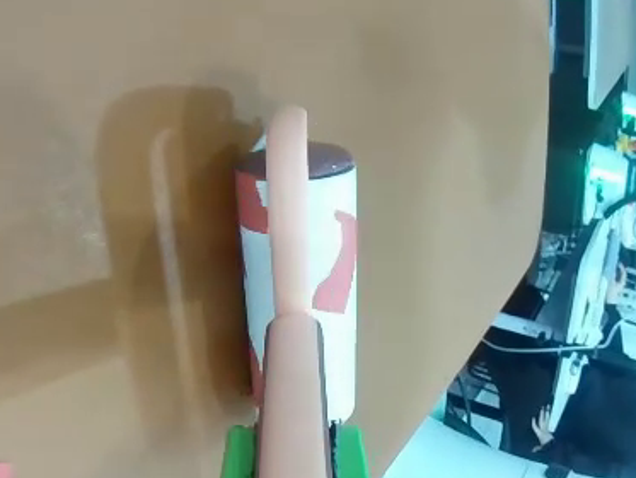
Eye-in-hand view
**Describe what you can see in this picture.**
A red and white cylinder rests on a brown surface behind a long pinkish finger-like part with green pieces at its base, with a cluttered room off to the right.

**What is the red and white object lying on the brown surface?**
It is a cylindrical object that looks like a can or canister.

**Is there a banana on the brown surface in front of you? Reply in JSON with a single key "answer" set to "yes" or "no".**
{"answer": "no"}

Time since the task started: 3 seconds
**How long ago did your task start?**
The task started 3 seconds ago.

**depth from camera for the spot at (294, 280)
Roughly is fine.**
17 centimeters.

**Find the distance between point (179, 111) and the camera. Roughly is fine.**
19 centimeters.

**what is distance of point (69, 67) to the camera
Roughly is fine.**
15 centimeters.

